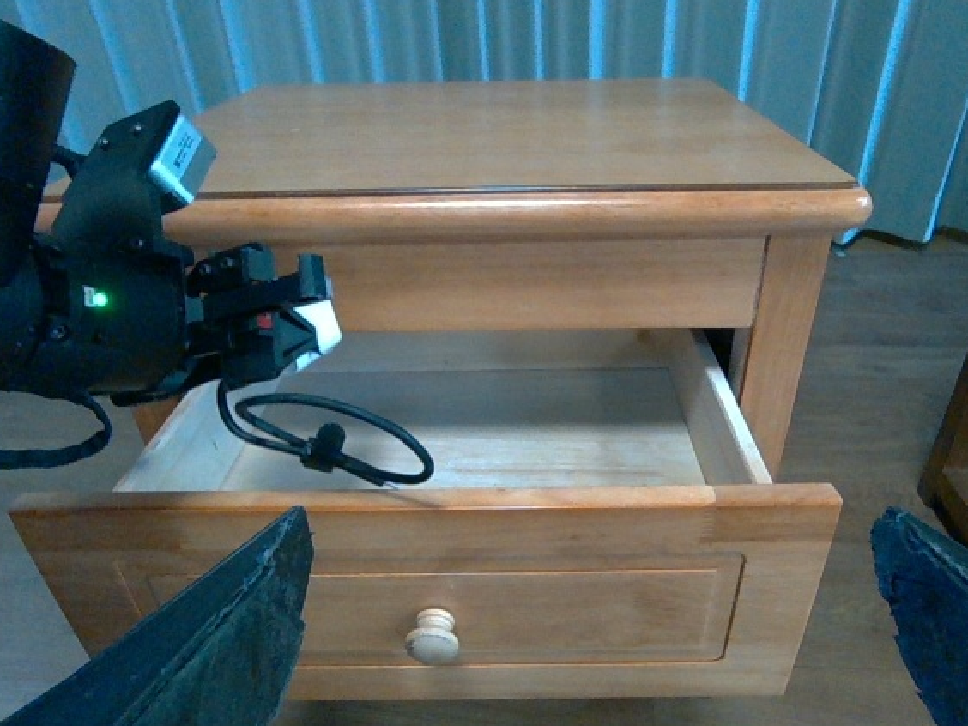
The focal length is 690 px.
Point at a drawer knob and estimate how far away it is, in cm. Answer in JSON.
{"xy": [429, 644], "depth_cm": 32.3}
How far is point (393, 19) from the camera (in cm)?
143.1
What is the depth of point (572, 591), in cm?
32.3
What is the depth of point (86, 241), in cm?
23.9
